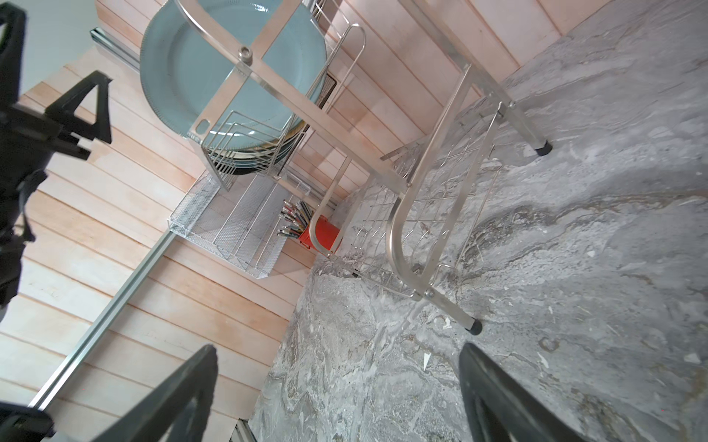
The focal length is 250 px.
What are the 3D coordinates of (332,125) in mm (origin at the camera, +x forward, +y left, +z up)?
(214, 4, 74)

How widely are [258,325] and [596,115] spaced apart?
872 mm

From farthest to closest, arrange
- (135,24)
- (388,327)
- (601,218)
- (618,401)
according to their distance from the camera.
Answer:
(135,24) > (388,327) > (601,218) > (618,401)

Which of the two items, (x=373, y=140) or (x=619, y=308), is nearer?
(x=619, y=308)

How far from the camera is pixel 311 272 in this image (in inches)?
33.18

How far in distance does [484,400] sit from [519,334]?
0.206 metres

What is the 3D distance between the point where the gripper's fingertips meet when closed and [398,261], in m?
0.157

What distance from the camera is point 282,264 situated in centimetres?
88.7

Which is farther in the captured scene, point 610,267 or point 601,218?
point 601,218

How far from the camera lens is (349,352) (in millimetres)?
440

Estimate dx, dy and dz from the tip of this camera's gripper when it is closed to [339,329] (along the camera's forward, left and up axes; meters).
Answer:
(0.413, -0.007, -0.166)

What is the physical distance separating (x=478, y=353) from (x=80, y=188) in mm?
974

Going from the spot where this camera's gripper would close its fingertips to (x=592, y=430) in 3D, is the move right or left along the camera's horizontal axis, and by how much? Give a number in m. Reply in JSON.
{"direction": "right", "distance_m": 0.177}

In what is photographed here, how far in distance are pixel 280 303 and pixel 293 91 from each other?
0.762 meters

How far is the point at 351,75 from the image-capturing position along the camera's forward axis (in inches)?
24.46

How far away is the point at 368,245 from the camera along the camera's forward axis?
0.591 metres

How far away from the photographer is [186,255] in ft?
2.484

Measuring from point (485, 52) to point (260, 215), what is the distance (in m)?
0.675

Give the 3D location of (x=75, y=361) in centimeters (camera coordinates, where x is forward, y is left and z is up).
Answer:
(57.1, 60.3, -31.3)

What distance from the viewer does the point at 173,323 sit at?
69.8 cm

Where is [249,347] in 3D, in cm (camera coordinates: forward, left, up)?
(77.0, 27.2, -38.2)

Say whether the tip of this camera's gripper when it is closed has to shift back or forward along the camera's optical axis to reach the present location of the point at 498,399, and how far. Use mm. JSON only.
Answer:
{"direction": "back", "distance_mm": 21}

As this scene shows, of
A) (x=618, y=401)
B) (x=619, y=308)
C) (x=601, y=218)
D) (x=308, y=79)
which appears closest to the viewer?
(x=618, y=401)

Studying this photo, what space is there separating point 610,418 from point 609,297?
3.18 inches

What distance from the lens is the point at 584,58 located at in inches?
13.38

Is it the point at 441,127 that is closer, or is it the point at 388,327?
the point at 441,127

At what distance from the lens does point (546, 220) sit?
27.0cm
